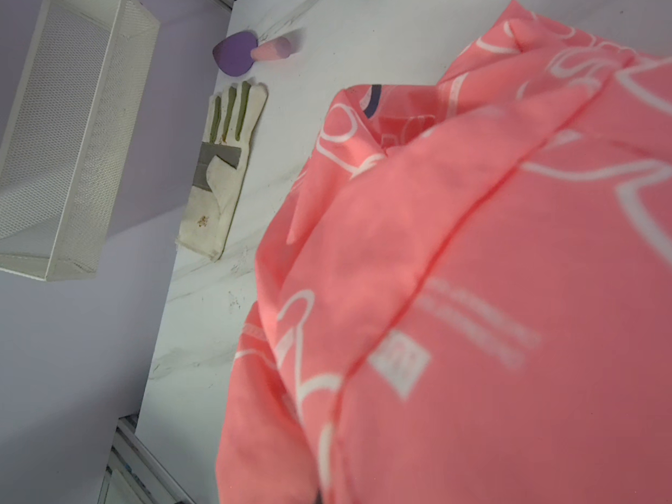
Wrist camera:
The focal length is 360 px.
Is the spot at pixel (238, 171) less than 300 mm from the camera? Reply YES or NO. NO.
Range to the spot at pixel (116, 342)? 642 mm.
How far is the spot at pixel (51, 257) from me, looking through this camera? 431 mm.
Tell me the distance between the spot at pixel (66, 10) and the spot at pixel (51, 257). 307 mm.
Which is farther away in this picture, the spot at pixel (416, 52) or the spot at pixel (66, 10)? The spot at pixel (66, 10).
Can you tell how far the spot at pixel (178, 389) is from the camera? 575 mm.
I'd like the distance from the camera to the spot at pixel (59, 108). 504 mm.
